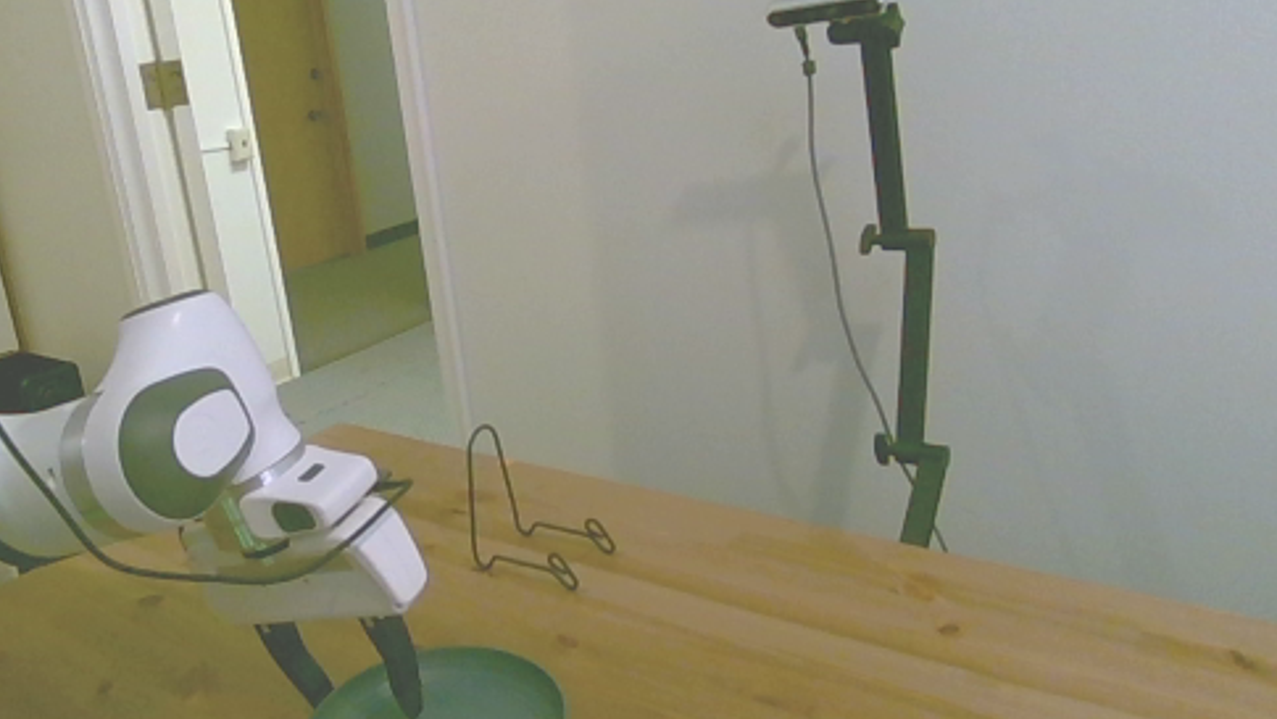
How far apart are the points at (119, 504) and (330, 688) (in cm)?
28.9
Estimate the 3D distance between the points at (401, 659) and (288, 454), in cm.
17.2
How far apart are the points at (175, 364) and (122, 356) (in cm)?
3.5
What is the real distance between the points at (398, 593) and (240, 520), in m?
0.119
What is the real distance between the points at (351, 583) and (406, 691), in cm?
10.1
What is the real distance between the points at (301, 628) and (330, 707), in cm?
6.7
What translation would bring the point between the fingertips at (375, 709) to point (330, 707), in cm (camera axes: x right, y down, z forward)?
-3.7, 0.5, 1.8
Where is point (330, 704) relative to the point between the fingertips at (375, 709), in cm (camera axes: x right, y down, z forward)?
-3.7, 0.3, 1.9
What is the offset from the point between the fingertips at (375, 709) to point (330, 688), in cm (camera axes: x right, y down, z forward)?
-3.8, -0.8, 2.2
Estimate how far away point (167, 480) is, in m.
0.608
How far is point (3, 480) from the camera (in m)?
0.638
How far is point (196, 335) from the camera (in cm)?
68.1
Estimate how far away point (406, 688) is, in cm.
75.0
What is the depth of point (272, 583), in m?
0.756
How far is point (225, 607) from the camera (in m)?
0.794
